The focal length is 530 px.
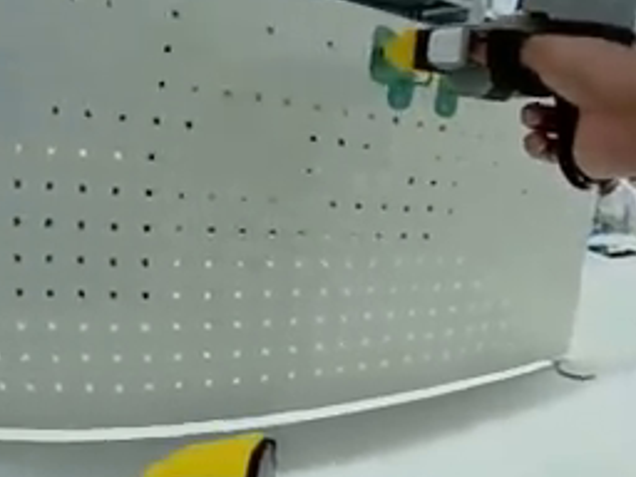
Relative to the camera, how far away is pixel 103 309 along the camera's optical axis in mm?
382

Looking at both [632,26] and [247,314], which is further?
[247,314]

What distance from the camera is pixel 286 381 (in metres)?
0.466

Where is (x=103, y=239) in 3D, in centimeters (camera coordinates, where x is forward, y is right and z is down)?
(37.1, -16.3, 0.4)

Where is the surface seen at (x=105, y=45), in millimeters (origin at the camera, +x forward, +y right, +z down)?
(337, -160, -128)

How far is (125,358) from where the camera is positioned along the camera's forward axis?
1.308 ft

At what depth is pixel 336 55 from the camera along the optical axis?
16.15 inches

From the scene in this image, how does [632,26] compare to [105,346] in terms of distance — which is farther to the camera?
[105,346]

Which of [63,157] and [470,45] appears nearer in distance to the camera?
[470,45]

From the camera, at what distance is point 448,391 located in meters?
0.558

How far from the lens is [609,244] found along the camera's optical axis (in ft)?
5.205

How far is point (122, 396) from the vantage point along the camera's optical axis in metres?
0.404

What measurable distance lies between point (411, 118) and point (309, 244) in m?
0.143

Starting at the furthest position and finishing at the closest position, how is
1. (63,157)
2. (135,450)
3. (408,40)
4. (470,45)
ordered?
(135,450)
(63,157)
(408,40)
(470,45)

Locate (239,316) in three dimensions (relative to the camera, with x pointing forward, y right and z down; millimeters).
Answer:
(433, -67, 64)

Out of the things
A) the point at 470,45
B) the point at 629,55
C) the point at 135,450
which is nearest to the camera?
the point at 629,55

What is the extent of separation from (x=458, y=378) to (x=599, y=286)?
26.60 inches

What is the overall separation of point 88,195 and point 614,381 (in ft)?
2.032

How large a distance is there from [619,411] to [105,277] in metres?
0.535

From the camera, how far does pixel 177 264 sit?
1.321 ft

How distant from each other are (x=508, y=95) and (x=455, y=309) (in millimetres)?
295

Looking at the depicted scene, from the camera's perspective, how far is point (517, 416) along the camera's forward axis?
1.645 feet

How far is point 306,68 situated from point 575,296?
46.1cm
